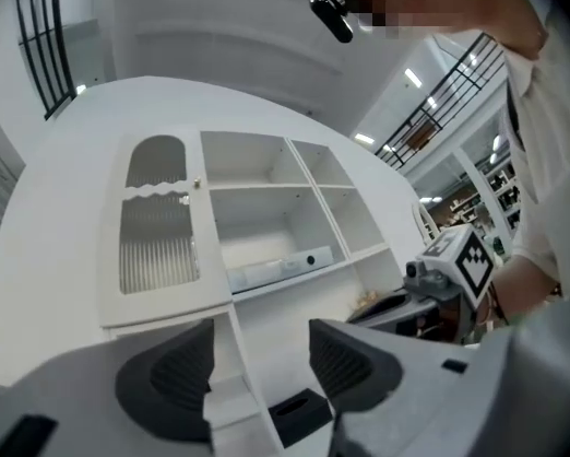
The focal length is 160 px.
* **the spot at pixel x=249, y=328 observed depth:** 20.4 inches
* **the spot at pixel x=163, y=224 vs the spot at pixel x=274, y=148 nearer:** the spot at pixel x=163, y=224
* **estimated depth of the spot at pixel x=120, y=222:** 11.4 inches
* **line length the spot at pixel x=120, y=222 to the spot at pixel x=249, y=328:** 20.5 inches
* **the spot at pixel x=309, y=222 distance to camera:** 26.9 inches
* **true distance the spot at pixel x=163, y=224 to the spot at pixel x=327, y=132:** 73.7 inches
